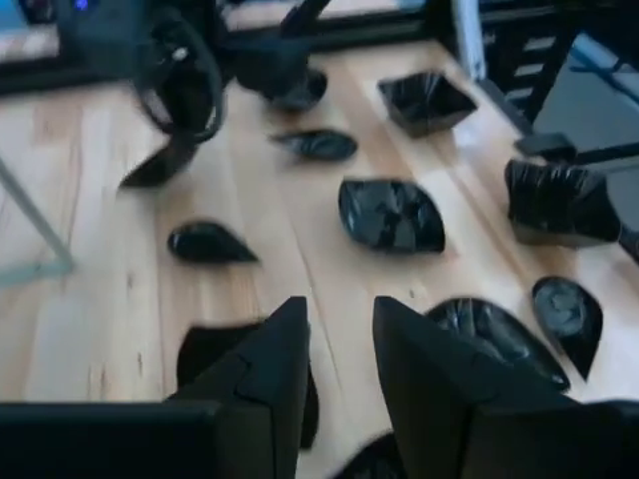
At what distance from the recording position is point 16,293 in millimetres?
346

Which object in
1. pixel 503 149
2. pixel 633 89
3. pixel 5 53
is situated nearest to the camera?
pixel 503 149

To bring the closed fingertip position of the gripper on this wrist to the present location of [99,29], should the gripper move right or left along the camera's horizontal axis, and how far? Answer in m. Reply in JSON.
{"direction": "left", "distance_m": 0.136}

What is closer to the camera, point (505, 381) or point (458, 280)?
point (505, 381)

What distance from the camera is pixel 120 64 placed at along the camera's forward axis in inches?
10.21

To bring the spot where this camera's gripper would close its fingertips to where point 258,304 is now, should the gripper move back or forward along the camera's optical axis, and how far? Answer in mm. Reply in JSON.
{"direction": "forward", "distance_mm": 235}

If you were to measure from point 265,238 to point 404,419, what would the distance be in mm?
313

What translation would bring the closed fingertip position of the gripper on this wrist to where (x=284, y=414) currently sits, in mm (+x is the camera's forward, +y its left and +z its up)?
(-43, 12, -7)

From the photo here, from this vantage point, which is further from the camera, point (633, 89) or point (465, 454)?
point (633, 89)

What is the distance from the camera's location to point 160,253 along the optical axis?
1.231ft

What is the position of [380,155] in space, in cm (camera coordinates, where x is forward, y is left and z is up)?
(46.4, -6.4, 9.0)

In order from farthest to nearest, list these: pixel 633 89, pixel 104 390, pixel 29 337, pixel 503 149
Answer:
pixel 633 89, pixel 503 149, pixel 29 337, pixel 104 390

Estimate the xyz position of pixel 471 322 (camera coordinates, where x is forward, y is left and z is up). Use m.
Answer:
(0.308, -0.107, -0.059)

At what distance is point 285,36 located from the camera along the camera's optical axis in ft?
1.908

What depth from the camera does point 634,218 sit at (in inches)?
62.13

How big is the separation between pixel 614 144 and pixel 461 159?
5.884 feet

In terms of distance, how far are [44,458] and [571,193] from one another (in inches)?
17.80

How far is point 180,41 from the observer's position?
27.7 cm

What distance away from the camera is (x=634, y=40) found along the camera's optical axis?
84.40 inches

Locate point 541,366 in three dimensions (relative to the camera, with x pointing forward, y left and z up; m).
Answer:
(0.285, -0.145, -0.083)

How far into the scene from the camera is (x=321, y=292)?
0.352 metres

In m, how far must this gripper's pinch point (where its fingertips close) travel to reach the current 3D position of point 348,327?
0.228

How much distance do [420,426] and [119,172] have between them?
1.457 ft

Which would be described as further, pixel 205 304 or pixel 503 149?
pixel 503 149

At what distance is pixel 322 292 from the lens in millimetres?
352

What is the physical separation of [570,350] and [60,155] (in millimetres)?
514

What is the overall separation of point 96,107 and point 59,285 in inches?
10.50
